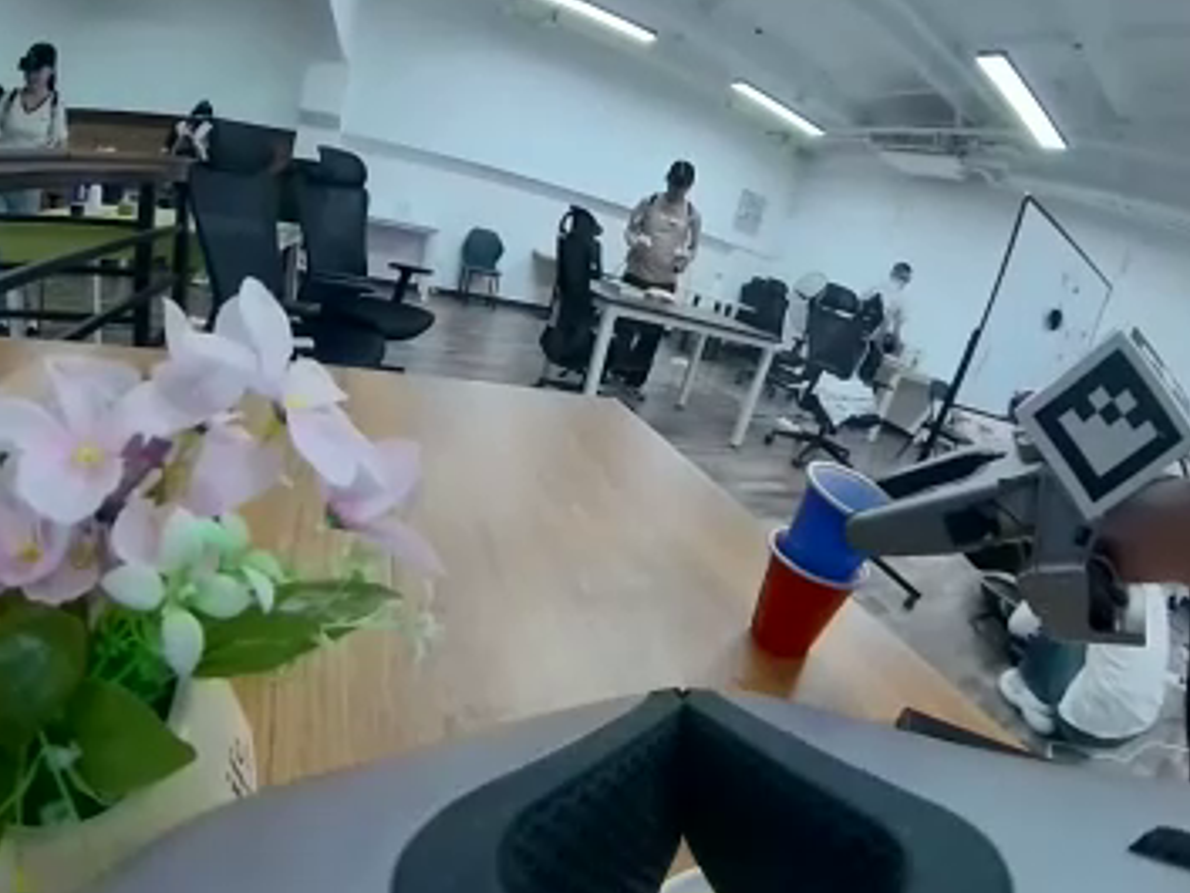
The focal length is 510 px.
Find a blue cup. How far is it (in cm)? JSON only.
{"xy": [817, 544], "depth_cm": 32.1}
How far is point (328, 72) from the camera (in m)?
3.53
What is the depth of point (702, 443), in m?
3.23
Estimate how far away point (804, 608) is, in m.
0.34
